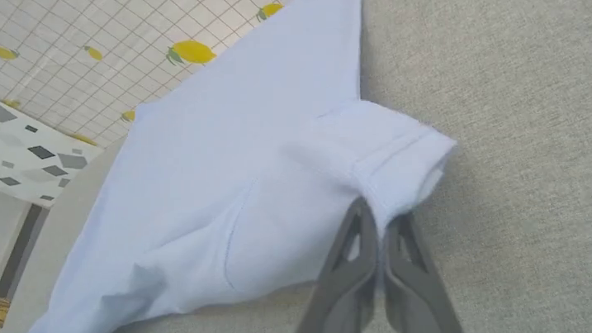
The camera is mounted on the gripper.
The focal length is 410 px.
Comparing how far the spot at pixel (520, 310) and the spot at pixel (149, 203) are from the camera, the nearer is the spot at pixel (520, 310).
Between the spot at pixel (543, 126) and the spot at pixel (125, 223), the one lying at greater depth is the spot at pixel (125, 223).
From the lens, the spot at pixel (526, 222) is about 17.5 centimeters away.
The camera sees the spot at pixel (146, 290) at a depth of 31.4 centimeters.
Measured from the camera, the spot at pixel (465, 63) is 24.0 centimeters away.
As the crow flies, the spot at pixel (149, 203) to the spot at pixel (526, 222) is 33.2 centimeters.
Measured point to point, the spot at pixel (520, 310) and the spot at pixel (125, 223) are 36.2 centimeters apart.
